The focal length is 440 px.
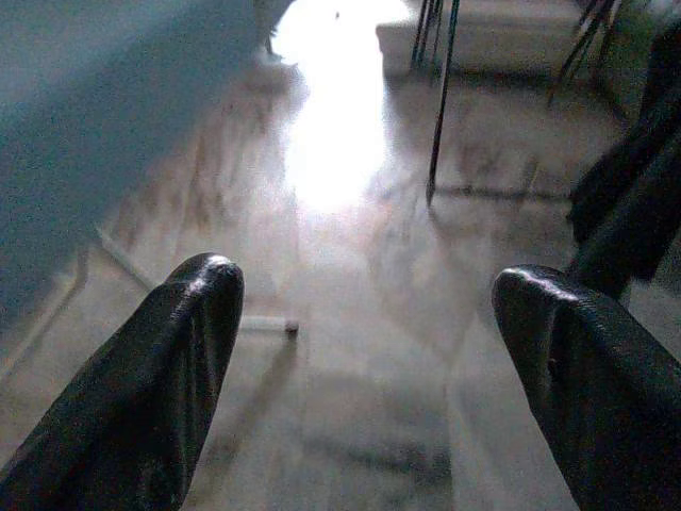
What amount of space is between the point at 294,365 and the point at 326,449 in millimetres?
174

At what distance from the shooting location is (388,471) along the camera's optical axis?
2.458ft

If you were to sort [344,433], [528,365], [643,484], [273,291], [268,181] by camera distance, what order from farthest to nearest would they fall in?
[268,181]
[273,291]
[344,433]
[528,365]
[643,484]

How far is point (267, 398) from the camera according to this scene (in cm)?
82.6

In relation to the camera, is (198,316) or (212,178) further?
(212,178)

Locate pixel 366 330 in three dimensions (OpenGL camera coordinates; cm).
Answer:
(4.7, -15.6, -92.4)

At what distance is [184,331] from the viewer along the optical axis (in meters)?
0.069

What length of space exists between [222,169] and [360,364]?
749 millimetres

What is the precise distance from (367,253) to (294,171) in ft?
1.292

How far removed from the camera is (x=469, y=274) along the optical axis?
1.040 m

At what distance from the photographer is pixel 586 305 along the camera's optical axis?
73 millimetres

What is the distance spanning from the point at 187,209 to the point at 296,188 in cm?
30.2

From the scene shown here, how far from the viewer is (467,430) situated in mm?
799

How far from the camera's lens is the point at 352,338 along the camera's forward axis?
91.1cm

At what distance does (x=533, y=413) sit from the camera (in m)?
0.086

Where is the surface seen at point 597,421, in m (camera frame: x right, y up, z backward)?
(0.039, -0.025, -0.067)

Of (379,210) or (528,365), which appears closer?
(528,365)

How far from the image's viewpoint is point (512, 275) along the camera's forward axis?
0.097m

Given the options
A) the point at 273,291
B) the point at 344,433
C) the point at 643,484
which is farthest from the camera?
the point at 273,291

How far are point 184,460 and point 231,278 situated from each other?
37 mm

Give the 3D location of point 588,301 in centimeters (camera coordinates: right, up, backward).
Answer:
(4.2, -0.8, -7.4)

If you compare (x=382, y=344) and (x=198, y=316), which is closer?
(x=198, y=316)

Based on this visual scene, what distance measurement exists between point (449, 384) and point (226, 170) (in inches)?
34.40
